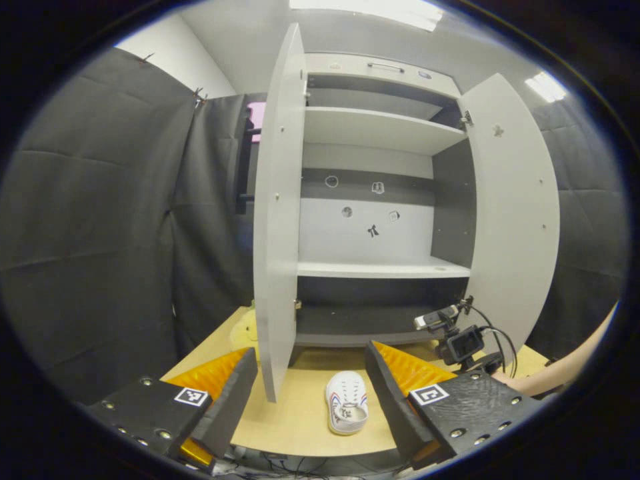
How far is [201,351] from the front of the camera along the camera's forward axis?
1.560 feet

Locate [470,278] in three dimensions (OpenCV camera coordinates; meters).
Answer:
(0.407, 0.115, 0.462)

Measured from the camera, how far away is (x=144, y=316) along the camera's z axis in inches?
24.58

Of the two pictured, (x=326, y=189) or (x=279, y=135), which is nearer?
(x=279, y=135)

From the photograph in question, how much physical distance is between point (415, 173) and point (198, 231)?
92.1 centimetres

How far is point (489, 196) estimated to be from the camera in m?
0.416

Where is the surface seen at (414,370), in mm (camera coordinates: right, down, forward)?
(59, 90, 98)

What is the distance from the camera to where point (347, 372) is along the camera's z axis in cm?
43.5

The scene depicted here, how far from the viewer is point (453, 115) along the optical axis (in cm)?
50.4

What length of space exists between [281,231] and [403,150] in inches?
26.78

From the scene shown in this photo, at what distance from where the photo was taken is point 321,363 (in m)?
0.494

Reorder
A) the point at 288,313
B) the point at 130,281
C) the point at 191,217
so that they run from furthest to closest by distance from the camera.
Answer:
the point at 191,217 → the point at 130,281 → the point at 288,313

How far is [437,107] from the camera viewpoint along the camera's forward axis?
54.6 cm

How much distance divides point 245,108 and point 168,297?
1.063 metres

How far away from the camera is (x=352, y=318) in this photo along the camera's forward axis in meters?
0.600

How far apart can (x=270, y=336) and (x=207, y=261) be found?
746mm

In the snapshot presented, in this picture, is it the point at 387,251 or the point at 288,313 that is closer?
the point at 288,313

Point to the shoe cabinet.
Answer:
[380, 267]
